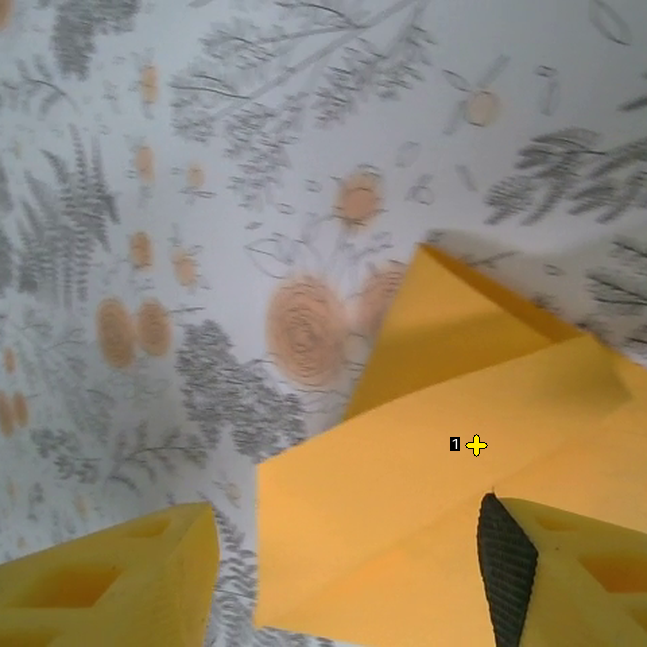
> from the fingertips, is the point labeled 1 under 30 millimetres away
no
